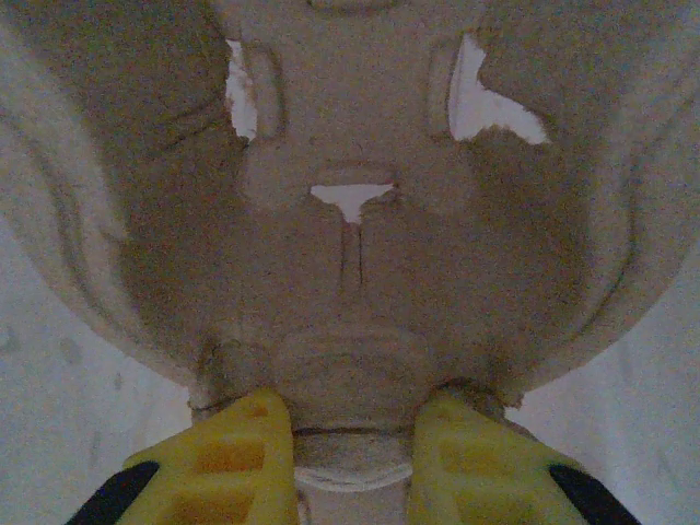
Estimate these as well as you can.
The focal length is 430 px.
Which is farther out, the spot at pixel (46, 400) or the moulded-pulp cup carrier at (350, 219)?
the spot at pixel (46, 400)
How far back from the lens is the spot at pixel (683, 450)?
~299 millimetres
Find the difference in distance from the camera, the spot at pixel (342, 175) versus the spot at pixel (109, 77).
~39 millimetres
So how far away from us is the spot at pixel (340, 65) in this picture?
~93 millimetres
does the spot at pixel (371, 184) exceed 50 millimetres in distance from the camera
Write 1 for yes and 0 for no.
1
How far from the camera would you say the spot at pixel (370, 61) is?
~93 millimetres
